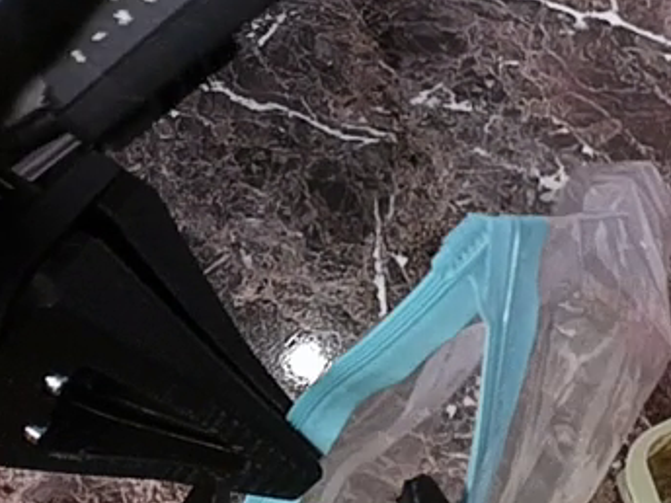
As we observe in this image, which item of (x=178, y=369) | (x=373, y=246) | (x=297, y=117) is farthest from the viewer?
(x=297, y=117)

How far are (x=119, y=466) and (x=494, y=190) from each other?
1.069 ft

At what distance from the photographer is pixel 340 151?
0.457 meters

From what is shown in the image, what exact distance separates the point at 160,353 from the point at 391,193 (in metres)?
0.320

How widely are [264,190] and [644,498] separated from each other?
0.309m

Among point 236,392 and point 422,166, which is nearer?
point 236,392

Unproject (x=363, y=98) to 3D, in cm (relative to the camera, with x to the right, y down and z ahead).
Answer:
(2.1, -11.1, 47.5)

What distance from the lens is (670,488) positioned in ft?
0.936

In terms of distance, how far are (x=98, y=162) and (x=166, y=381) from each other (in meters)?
0.049

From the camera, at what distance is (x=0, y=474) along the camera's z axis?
0.389 m

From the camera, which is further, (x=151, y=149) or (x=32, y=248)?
(x=151, y=149)

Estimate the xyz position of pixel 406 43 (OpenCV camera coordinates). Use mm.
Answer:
(55, -158, 492)

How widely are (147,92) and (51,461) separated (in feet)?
0.309

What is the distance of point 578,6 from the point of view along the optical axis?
47.6 centimetres

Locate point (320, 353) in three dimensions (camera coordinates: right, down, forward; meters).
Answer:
(-0.008, 0.061, 0.393)

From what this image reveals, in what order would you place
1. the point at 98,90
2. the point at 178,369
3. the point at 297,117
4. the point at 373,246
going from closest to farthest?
the point at 98,90
the point at 178,369
the point at 373,246
the point at 297,117

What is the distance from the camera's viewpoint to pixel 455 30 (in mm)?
488

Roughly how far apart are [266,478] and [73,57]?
102 mm

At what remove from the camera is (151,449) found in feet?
0.484

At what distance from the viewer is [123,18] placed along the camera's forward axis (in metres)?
0.086

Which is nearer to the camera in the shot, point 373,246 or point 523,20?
point 373,246

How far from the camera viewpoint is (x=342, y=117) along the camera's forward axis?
470mm

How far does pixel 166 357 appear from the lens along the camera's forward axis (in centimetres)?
12.8
